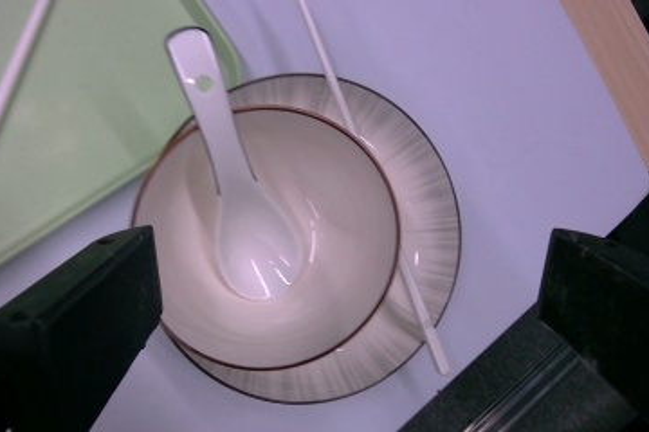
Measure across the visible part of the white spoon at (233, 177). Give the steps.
Actual span ≈ 13.6 cm
Opposite edges: (184, 29), (273, 295)
Span in pixels = √((273 − 184)² + (295 − 29)²) = 280 px
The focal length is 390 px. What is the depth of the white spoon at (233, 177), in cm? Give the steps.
Distance = focal length × actual span / span in pixels = 390 × 13.6 / 280 = 18.9 cm
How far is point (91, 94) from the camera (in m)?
0.22
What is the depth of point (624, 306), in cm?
6.8
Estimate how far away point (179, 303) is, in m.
0.19
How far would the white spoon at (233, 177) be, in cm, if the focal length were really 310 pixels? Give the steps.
Distance = focal length × actual span / span in pixels = 310 × 13.6 / 280 = 15.1 cm
